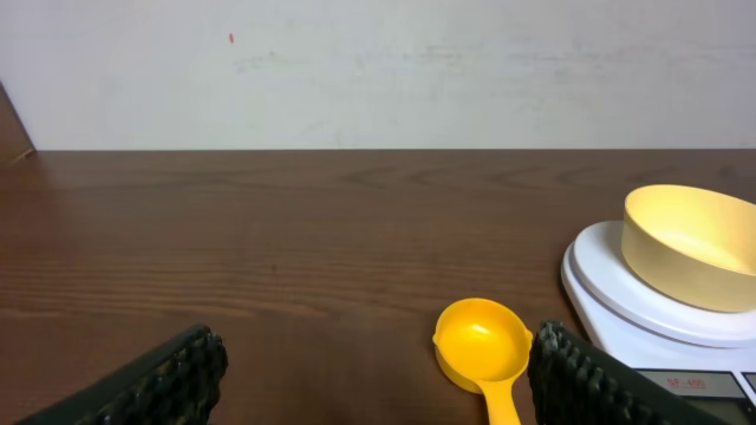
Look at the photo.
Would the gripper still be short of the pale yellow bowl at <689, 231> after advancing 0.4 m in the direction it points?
No

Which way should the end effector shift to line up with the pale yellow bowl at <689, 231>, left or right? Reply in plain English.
Right, I think.

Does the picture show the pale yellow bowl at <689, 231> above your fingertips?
Yes.

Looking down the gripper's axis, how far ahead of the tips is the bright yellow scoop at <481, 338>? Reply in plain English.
The bright yellow scoop at <481, 338>: 0.144 m.

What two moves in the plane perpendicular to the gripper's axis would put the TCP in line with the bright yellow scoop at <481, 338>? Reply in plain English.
It's 0.074 m right and 0.136 m down in the gripper's frame.

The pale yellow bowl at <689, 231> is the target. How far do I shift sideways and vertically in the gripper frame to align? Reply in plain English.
Aligning the claw with the pale yellow bowl at <689, 231> in the gripper frame takes 0.259 m right and 0.082 m down.

